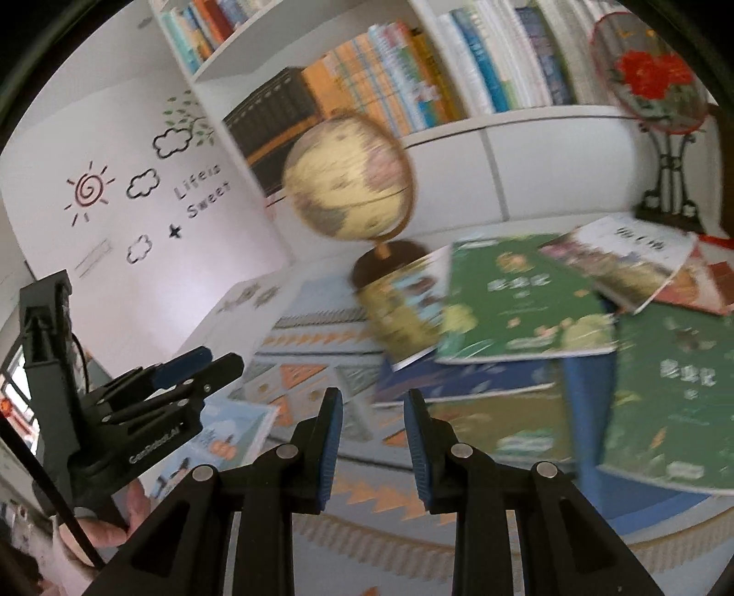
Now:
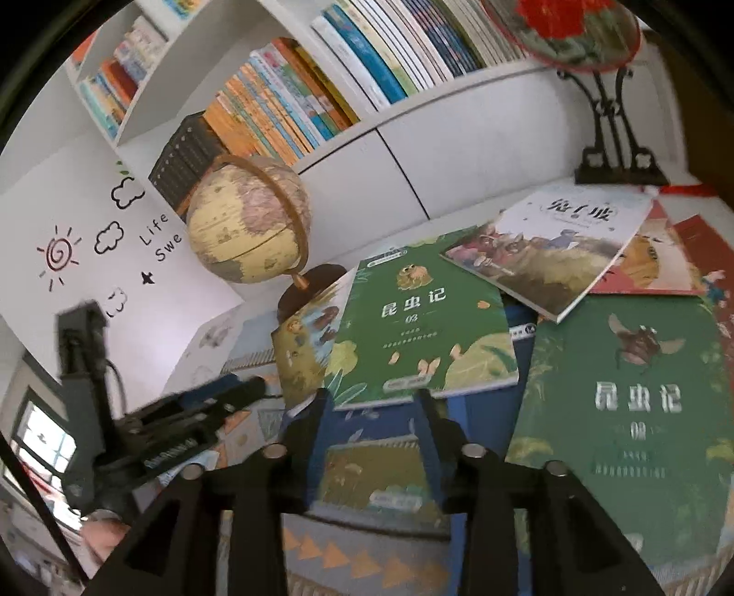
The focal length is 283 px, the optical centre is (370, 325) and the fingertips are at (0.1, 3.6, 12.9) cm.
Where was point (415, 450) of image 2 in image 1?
[544, 399]
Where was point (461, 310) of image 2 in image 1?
[564, 294]
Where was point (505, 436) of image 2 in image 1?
[608, 389]
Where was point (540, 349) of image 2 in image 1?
[625, 331]
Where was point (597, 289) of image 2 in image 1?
[658, 298]
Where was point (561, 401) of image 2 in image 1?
[642, 368]
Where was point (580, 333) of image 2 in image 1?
[649, 325]
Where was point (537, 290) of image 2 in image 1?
[620, 290]
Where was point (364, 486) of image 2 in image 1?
[494, 433]
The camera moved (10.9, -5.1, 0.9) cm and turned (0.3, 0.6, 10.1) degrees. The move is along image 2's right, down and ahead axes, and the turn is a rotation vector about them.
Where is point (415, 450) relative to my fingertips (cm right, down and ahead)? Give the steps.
In image 1: (544, 399)
Lens distortion: too large to triangulate
Estimated depth ≈ 18.4 cm
Right of the camera ≈ 3.2 cm
Down from the camera ≈ 8.9 cm
Offset = (right, down, depth) - fingertips = (3.2, 8.9, 18.4) - (0.1, 3.6, 12.9) = (3.1, 5.3, 5.5) cm
If I closed now, would that point be between the fingertips? no
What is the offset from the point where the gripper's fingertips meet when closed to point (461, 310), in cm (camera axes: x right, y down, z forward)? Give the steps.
In image 1: (564, 294)
Lens distortion: too large to triangulate
Estimated depth ≈ 23.0 cm
Right of the camera ≈ 7.7 cm
Down from the camera ≈ -1.3 cm
Offset = (right, down, depth) - fingertips = (7.7, -1.3, 23.0) - (0.1, 3.6, 12.9) = (7.6, -4.9, 10.1) cm
If I closed now, would that point be between the fingertips? no
